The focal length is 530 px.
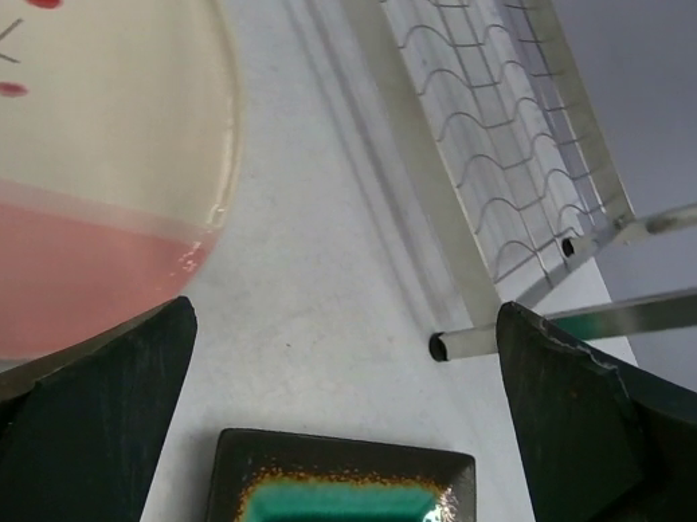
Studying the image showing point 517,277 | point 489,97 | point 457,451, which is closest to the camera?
point 457,451

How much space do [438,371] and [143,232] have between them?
0.795 feet

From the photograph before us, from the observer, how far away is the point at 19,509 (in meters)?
0.077

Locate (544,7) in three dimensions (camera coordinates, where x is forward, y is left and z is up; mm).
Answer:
(544, -208, 269)

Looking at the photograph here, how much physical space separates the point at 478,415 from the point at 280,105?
0.289 metres

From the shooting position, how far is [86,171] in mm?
279

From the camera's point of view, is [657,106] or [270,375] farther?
[657,106]

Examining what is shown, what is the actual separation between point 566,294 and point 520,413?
481mm

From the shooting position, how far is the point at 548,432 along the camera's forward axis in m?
0.108

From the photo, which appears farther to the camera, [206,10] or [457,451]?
[457,451]

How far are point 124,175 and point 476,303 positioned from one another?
0.237 metres

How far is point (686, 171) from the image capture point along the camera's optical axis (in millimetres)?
563

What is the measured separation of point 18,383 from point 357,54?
0.405m

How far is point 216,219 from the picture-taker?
1.045 ft

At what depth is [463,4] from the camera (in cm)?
47.3

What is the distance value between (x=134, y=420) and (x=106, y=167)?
209mm

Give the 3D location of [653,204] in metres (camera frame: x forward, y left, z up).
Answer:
(0.597, -0.356, 0.066)

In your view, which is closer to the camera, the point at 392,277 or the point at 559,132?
the point at 392,277

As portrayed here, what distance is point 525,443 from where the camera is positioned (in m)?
0.122

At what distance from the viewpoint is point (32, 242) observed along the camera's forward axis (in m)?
0.252

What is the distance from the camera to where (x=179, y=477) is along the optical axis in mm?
273

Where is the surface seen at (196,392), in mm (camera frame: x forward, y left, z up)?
(288, 82, -71)

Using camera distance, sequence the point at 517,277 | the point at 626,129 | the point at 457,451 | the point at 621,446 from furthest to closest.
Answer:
the point at 626,129
the point at 517,277
the point at 457,451
the point at 621,446
